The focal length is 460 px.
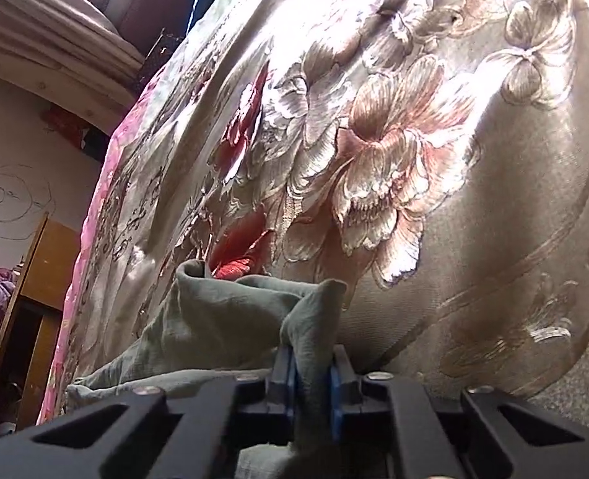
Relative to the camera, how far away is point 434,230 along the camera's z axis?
144 mm

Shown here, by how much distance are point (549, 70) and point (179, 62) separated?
1022mm

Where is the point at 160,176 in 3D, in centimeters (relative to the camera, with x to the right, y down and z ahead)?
(-18.4, -8.6, 61.1)

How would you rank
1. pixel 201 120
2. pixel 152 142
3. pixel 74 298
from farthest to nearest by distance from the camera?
pixel 74 298, pixel 152 142, pixel 201 120

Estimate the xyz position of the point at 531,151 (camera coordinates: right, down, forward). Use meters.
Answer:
(0.069, -0.026, 0.120)

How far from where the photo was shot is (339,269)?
183 millimetres

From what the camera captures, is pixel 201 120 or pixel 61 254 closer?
pixel 201 120

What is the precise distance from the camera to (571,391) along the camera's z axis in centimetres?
8.5

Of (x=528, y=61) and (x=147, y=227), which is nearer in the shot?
(x=528, y=61)

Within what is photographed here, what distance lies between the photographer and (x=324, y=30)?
29.3 cm

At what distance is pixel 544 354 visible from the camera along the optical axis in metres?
0.096

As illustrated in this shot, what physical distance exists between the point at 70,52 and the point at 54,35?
132mm

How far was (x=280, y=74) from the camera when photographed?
1.048 ft

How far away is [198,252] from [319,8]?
0.209m

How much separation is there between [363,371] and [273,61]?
0.279m

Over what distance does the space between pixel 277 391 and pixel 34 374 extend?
148.0cm

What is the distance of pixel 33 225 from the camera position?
6.771 ft

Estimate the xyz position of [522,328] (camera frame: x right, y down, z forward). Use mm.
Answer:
(57, 22, 103)

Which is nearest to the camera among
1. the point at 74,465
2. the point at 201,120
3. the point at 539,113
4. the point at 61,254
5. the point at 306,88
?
the point at 74,465

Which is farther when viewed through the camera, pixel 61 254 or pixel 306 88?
pixel 61 254

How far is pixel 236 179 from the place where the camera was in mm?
308

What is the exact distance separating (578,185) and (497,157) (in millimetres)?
35

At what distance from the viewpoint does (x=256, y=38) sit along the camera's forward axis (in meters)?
0.464
